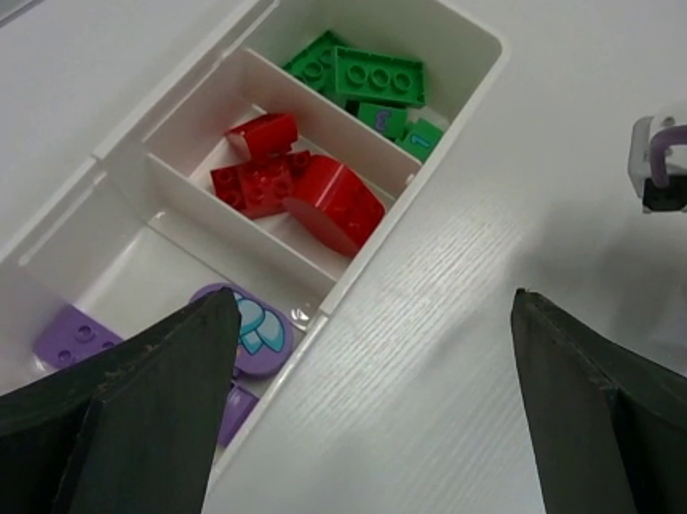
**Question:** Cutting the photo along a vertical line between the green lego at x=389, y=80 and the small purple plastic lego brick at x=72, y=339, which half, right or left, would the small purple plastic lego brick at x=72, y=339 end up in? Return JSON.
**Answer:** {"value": "left"}

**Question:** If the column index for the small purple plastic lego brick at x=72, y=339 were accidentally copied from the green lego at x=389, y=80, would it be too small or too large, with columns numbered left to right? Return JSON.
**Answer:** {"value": "too large"}

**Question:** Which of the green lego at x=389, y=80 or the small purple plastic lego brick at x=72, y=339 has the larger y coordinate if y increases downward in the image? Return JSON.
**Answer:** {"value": "the small purple plastic lego brick"}

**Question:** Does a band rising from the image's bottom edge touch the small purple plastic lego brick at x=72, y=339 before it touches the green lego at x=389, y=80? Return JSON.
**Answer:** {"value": "yes"}

